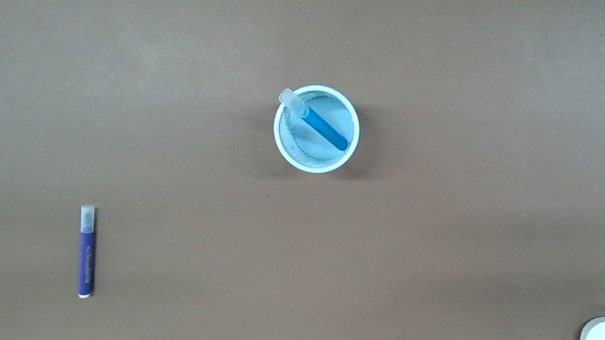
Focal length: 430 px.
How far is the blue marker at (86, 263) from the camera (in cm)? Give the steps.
Physical span ≈ 13.0 cm
Edges: (85, 298), (88, 206)
Span in the image = √((88 − 85)² + (298 − 206)²) = 92 px
Depth = focal length × physical span / span in the image = 430 × 13.0 / 92 = 60.8 cm
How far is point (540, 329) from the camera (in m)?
0.606
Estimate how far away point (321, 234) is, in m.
0.571
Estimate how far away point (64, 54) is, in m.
0.515
